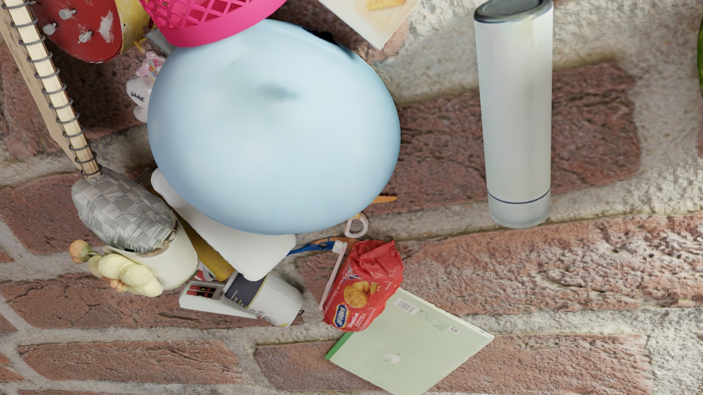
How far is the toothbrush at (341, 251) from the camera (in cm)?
74.4
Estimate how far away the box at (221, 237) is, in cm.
69.8
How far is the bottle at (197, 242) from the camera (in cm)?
72.2
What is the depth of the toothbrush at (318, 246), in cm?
72.0
